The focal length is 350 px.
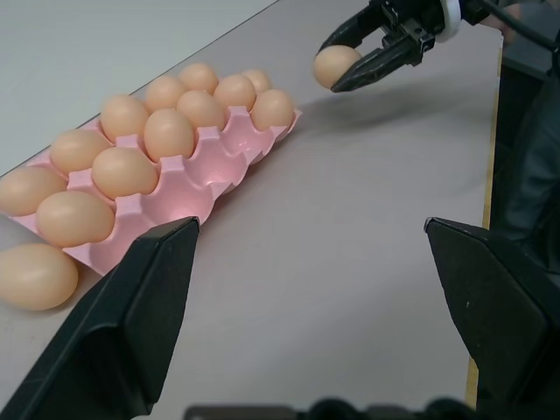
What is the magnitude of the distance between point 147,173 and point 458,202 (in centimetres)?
26.5

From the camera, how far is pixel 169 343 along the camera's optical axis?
0.08 metres

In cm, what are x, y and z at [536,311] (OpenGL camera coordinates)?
(4.6, -1.8, -6.1)

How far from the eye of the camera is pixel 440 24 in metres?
0.28

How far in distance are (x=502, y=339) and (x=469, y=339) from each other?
1.3cm

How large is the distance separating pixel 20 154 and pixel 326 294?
0.943 feet

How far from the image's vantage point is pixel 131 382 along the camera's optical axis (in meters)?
0.06

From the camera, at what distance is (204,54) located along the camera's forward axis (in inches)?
17.39

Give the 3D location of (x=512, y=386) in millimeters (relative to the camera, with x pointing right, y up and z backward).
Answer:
(46, -34, -67)

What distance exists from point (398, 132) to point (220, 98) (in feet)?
0.62

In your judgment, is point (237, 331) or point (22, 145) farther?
point (22, 145)

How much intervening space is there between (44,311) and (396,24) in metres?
0.35

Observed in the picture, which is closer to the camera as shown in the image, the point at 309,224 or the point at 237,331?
the point at 237,331

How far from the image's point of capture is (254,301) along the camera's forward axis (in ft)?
0.76

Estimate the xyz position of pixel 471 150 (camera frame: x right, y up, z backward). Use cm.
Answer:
(20.2, 6.4, -36.2)

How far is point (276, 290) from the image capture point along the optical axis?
23.9 cm

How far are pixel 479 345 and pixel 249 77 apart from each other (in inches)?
13.03

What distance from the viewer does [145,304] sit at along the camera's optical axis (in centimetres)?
6.5

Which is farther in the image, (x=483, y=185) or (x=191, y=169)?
(x=483, y=185)

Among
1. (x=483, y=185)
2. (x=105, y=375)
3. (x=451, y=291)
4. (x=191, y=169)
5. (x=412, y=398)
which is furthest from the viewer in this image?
(x=483, y=185)

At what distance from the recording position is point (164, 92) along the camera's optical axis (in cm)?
30.4

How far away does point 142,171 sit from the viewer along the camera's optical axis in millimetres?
248

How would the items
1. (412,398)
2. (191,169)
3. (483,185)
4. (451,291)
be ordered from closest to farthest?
(451,291) < (412,398) < (191,169) < (483,185)
